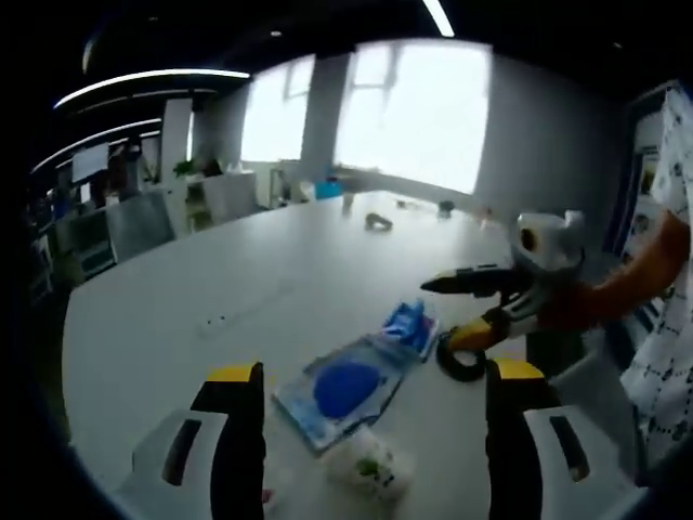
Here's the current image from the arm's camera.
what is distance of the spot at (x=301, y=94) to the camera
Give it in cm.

256

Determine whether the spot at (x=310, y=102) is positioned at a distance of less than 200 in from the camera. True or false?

True

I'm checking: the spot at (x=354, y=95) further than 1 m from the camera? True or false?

True

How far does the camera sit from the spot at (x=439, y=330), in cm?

47

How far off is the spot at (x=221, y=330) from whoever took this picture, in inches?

15

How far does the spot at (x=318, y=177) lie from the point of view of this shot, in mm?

2906

